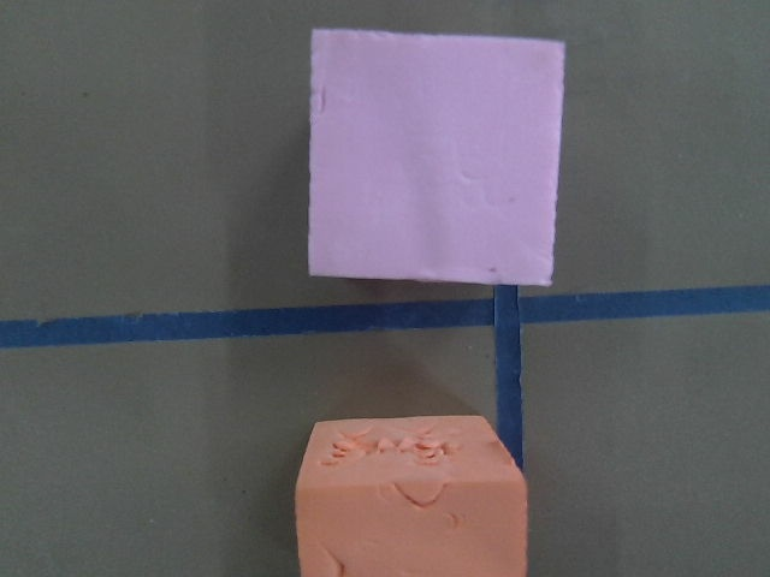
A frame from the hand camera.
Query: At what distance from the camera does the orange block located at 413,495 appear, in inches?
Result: 5.8
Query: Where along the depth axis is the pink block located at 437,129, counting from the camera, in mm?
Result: 138
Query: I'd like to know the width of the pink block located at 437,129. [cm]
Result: 6.1
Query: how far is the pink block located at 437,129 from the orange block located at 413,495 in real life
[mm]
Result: 94
